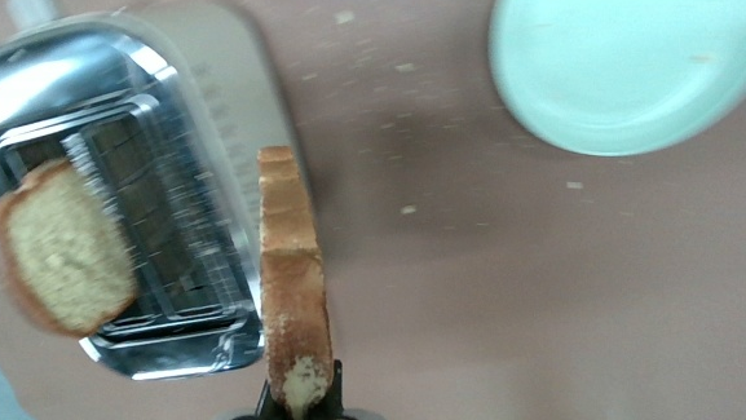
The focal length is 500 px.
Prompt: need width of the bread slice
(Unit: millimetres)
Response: Approx. 16 millimetres

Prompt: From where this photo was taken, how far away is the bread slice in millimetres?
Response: Approx. 124 millimetres

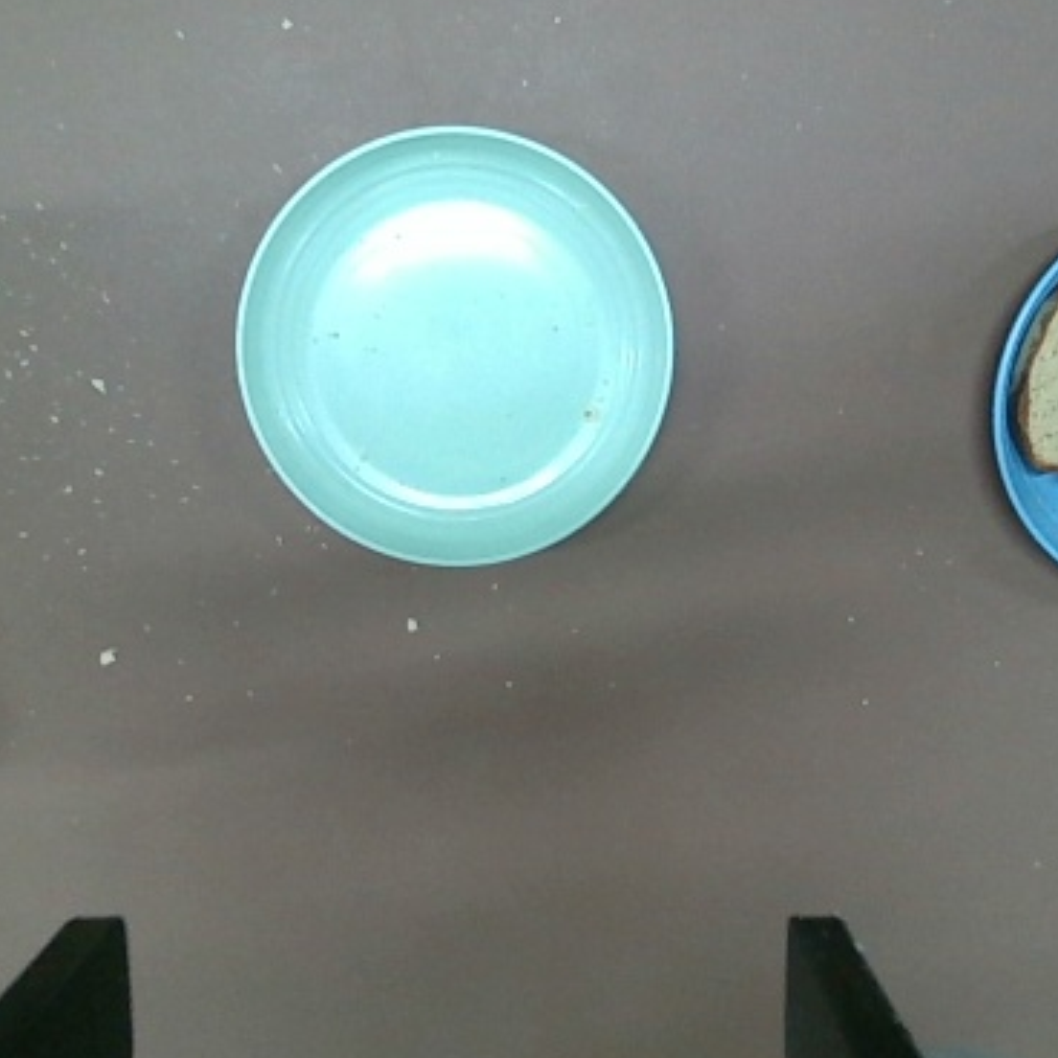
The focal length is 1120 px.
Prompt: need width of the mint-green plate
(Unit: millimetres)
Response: Approx. 199 millimetres

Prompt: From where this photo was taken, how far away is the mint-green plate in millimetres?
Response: Approx. 524 millimetres

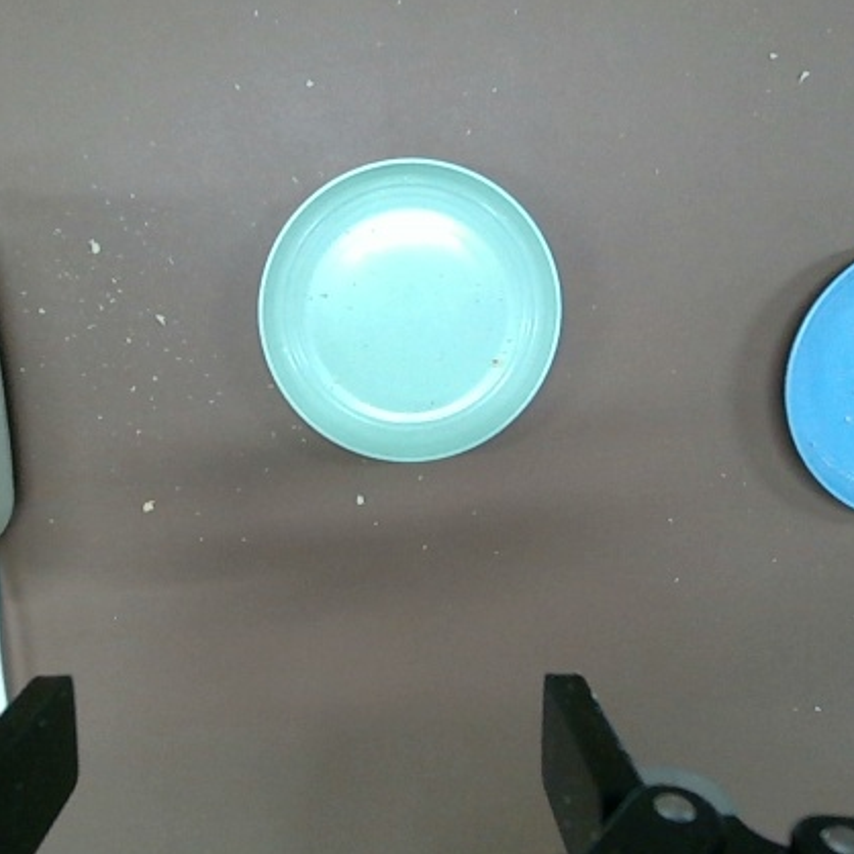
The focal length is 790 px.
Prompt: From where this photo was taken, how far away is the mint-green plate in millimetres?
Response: Approx. 537 millimetres

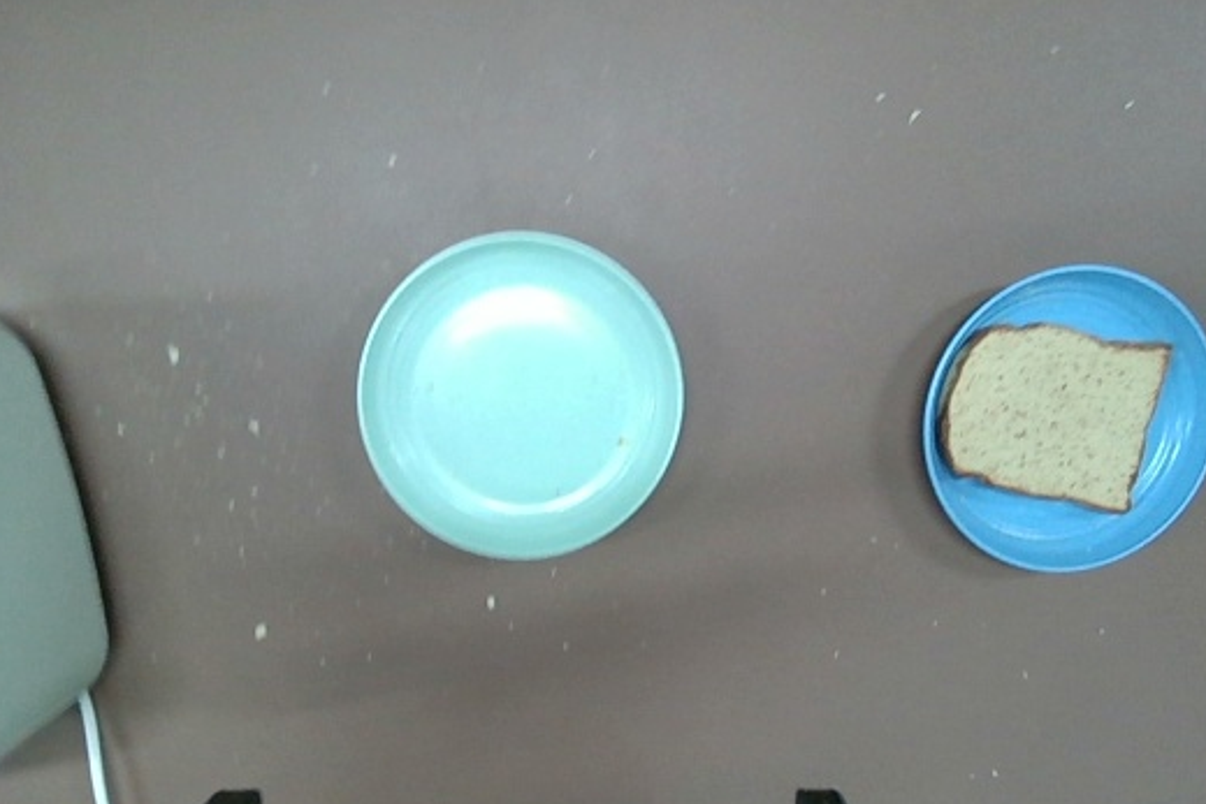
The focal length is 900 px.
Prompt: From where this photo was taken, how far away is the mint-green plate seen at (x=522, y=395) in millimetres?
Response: Approx. 567 millimetres

